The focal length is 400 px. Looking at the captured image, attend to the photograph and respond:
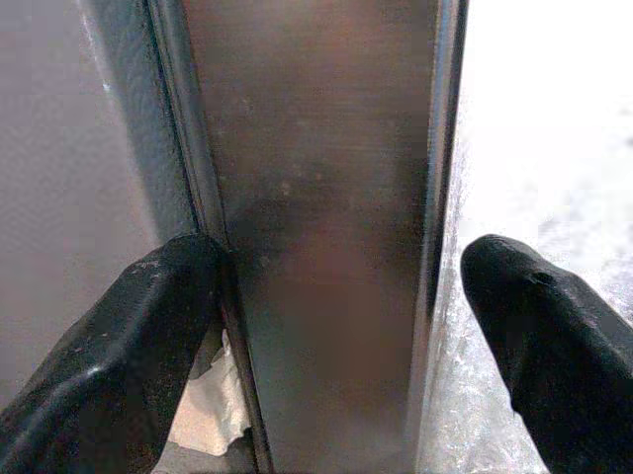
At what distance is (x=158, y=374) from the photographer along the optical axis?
0.07 m

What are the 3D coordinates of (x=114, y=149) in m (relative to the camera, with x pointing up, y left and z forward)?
(0.019, 0.043, 0.085)

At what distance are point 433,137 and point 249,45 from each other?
38 millimetres

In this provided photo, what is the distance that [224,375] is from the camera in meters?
0.12

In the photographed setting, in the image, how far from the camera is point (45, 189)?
0.313 feet

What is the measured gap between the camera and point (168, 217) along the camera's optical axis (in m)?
0.10

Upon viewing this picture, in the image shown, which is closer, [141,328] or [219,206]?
[141,328]

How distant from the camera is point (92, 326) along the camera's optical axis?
6.1cm

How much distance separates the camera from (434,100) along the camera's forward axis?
0.237ft

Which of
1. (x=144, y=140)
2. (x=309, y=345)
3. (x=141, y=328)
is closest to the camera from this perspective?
(x=141, y=328)

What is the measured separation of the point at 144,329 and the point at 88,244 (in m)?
0.05

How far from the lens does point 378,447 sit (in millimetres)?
124

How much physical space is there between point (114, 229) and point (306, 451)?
9.3 centimetres

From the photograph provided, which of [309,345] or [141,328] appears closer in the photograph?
[141,328]

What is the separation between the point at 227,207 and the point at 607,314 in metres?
0.07

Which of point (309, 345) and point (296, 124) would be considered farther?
point (309, 345)

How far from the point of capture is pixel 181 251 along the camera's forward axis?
84mm

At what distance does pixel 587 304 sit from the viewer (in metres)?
0.07

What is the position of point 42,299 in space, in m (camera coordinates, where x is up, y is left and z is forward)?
(-0.018, 0.079, 0.115)

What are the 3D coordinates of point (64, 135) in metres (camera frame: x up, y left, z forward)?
(0.022, 0.054, 0.086)

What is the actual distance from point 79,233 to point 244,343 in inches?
2.00

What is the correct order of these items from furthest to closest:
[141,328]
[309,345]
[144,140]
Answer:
1. [309,345]
2. [144,140]
3. [141,328]

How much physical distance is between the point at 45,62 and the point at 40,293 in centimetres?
6.7
